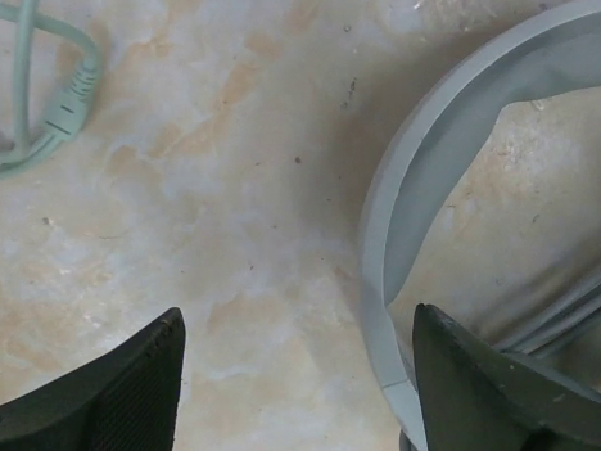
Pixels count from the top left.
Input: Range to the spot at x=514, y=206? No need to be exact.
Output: 9 inches
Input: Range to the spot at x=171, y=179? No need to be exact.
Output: 8 inches
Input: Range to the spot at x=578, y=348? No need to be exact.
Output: 9 inches
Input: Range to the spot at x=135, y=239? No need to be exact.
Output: 8 inches
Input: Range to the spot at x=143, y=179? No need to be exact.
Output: 8 inches
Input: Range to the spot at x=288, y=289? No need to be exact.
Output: 9 inches
